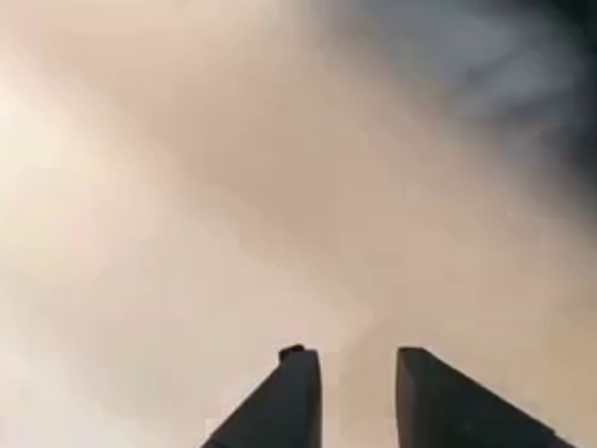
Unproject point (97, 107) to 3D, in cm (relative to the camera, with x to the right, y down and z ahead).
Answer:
(-5.7, -3.3, 19.4)

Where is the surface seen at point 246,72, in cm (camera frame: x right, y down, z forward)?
(-1.5, -4.2, 19.2)

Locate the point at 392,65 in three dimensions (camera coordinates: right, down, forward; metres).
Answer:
(0.026, -0.043, 0.190)

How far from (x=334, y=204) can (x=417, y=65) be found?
45mm

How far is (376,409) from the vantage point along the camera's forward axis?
0.719ft

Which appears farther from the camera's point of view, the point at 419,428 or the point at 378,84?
the point at 378,84

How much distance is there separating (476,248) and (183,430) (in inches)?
4.38

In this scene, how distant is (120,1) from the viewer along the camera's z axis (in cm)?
18.8

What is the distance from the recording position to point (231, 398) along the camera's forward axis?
0.218m

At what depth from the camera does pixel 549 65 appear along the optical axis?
0.189 meters

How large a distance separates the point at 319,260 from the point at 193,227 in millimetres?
39

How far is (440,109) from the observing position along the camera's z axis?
0.193 meters

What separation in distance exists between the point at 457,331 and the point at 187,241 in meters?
0.088

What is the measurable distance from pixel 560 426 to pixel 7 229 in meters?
0.186

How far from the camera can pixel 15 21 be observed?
188 millimetres

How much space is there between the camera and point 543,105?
7.55 inches

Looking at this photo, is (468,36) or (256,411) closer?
(256,411)

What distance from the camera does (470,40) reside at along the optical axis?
187 millimetres

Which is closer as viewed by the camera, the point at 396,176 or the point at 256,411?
the point at 256,411

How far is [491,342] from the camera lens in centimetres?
21.2

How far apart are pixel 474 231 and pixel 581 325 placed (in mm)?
48
